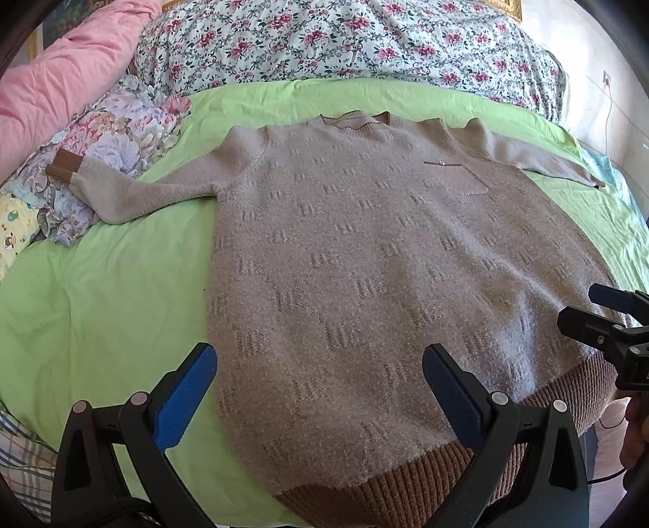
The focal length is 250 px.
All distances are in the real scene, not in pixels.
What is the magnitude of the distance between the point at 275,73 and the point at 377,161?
403mm

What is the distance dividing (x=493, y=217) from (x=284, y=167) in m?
0.272

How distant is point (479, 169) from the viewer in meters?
0.312

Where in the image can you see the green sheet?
[101,293]

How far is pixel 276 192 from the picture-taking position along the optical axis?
272 millimetres

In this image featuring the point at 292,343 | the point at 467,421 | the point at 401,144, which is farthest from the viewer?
the point at 401,144

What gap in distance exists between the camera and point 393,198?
0.847 ft

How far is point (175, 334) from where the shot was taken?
0.634 feet

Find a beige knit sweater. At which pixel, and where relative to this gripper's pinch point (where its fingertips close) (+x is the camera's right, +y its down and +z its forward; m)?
[365,264], offset (0.037, -0.042, 0.073)

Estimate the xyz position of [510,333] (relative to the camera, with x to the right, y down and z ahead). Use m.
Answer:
(0.146, 0.046, 0.148)

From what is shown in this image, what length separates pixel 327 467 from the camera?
109 millimetres

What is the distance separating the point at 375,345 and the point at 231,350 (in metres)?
0.098

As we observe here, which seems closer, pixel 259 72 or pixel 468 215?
pixel 468 215

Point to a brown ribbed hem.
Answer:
(426, 479)

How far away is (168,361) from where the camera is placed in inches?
6.96

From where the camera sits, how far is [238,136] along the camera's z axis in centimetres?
35.1

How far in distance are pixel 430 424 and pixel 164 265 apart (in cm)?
28.8

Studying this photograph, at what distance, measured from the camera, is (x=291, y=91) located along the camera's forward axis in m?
0.472

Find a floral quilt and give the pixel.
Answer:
(345, 44)

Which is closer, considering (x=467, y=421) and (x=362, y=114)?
(x=467, y=421)

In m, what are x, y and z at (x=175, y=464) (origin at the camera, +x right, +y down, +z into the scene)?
(-0.113, 0.149, 0.128)

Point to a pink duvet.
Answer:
(61, 85)
